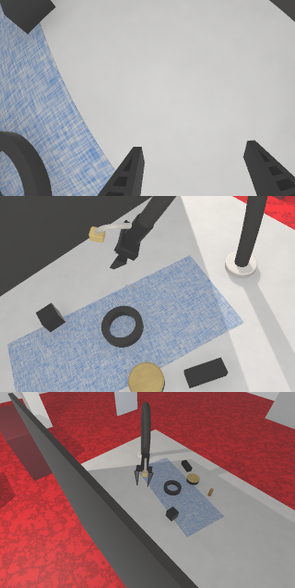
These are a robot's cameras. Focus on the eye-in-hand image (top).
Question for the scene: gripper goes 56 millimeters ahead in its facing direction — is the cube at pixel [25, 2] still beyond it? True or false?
true
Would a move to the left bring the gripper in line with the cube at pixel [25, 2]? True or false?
true
